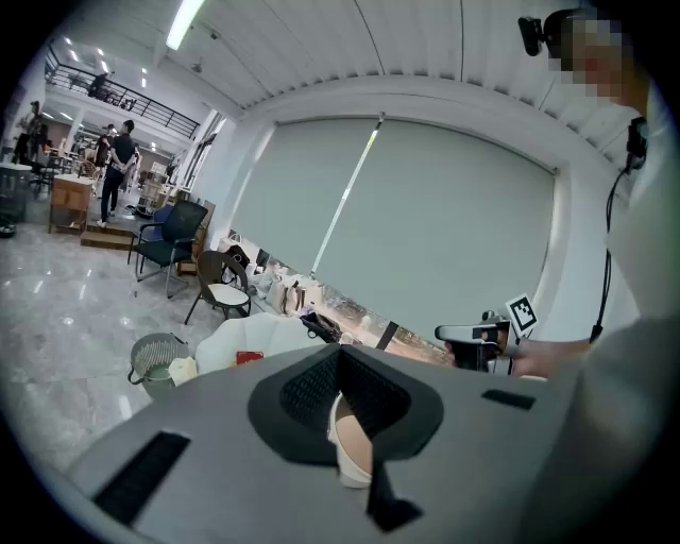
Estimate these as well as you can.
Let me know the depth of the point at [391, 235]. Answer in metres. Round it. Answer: approx. 1.20 metres
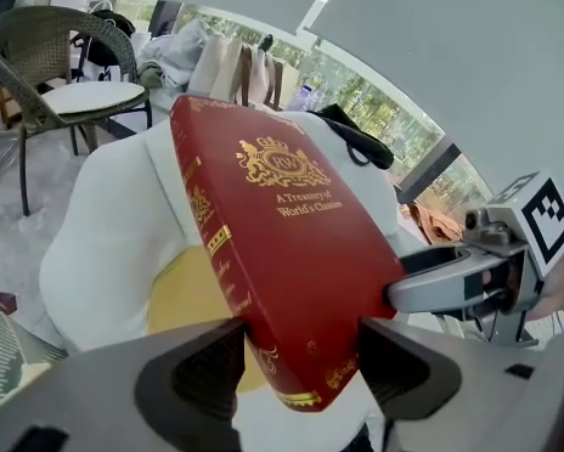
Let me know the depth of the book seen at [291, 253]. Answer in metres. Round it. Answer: approx. 0.10 metres
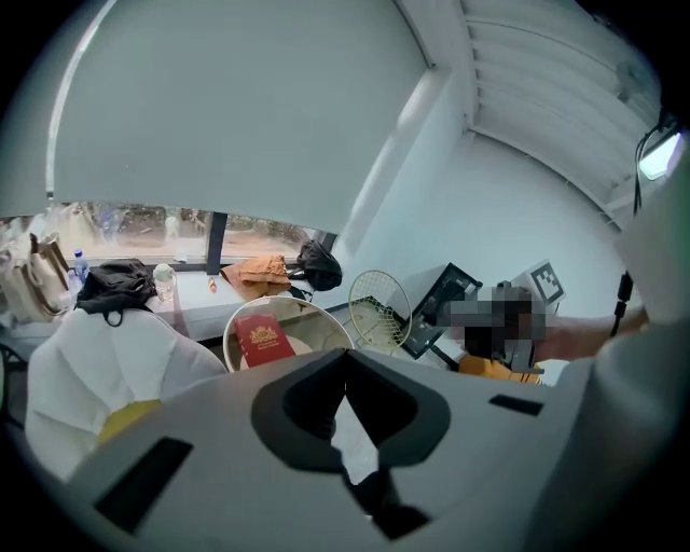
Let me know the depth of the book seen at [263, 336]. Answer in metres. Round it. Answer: approx. 0.56 metres
